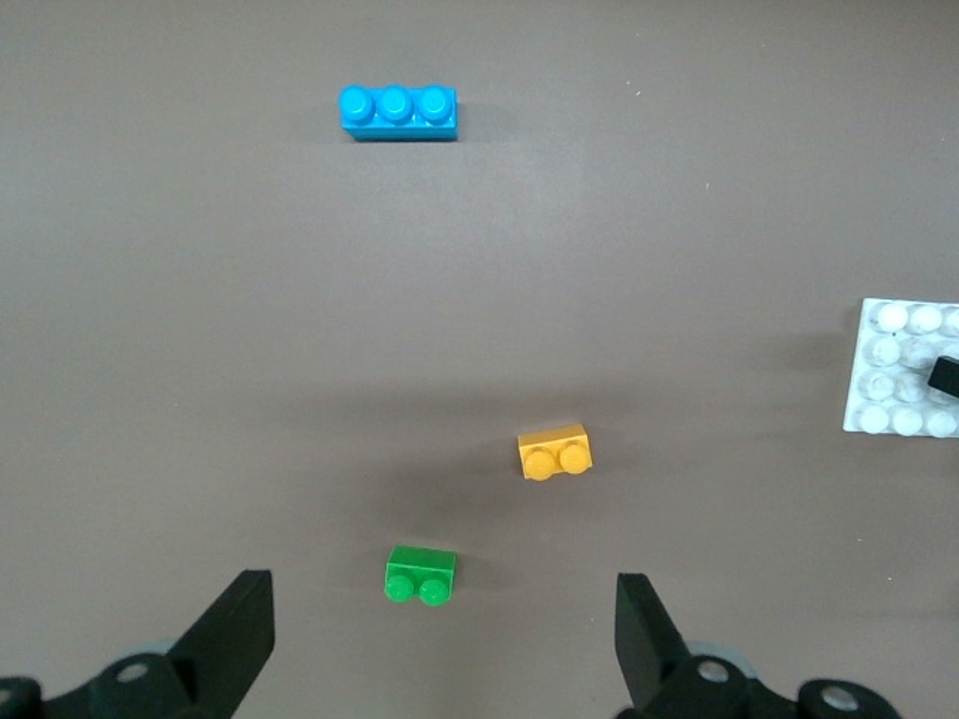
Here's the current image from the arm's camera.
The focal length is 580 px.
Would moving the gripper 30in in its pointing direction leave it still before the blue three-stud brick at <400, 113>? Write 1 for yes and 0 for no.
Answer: 0
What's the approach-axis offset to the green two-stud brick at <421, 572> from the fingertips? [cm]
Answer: 36.1
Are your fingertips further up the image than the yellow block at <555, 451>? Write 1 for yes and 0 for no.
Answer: 0
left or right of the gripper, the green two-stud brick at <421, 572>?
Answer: left
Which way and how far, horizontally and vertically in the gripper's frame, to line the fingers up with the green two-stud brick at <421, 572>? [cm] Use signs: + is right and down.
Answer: -4.8, +16.2
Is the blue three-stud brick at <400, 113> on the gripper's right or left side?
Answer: left
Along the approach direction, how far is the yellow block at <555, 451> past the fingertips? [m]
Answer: 0.346
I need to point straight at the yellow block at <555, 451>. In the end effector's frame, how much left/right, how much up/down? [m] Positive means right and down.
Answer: +0.072, +0.044
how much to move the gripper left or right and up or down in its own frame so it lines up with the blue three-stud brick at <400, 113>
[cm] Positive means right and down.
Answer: -5.7, -23.8
